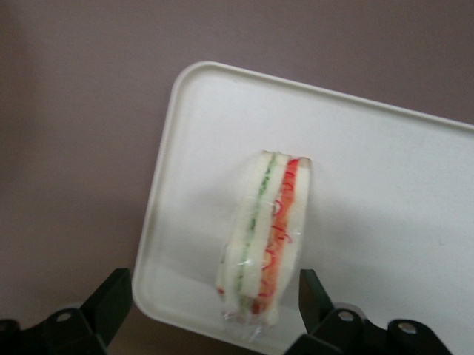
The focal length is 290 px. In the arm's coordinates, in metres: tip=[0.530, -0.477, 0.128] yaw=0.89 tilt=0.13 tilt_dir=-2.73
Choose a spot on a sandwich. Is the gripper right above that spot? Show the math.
Sandwich: at (265, 237)
Going straight down, the gripper lands at: (229, 247)
Gap right in the image ≈ 0.026 m
Gap up in the image ≈ 0.007 m
Image right, in the arm's axes = (cos(yaw), sin(yaw)) = (cos(0.89), sin(0.89)) = (0.629, 0.777)
Image up, in the arm's axes = (-sin(yaw), cos(yaw)) = (-0.777, 0.629)
Move = gap right × image right + gap up × image up = 0.026 × (0.629, 0.777) + 0.007 × (-0.777, 0.629) = (0.011, 0.025) m
Target = tip + move = (0.530, -0.477) + (0.011, 0.025) = (0.541, -0.452) m
Length of the move = √(0.011² + 0.025²) = 0.027 m
Lined up (within 0.02 m)? 0.027 ≥ 0.02, so no
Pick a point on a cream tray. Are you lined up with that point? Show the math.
Cream tray: at (385, 192)
Going straight down, the gripper lands at: (229, 247)
Gap right in the image ≈ 0.136 m
Gap up in the image ≈ 0.029 m
Image right, in the arm's axes = (cos(yaw), sin(yaw)) = (cos(0.89), sin(0.89)) = (0.629, 0.777)
Image up, in the arm's axes = (-sin(yaw), cos(yaw)) = (-0.777, 0.629)
Move = gap right × image right + gap up × image up = 0.136 × (0.629, 0.777) + 0.029 × (-0.777, 0.629) = (0.063, 0.124) m
Target = tip + move = (0.530, -0.477) + (0.063, 0.124) = (0.593, -0.353) m
Length of the move = √(0.063² + 0.124²) = 0.139 m
Lined up (within 0.02 m)? 0.139 ≥ 0.02, so no
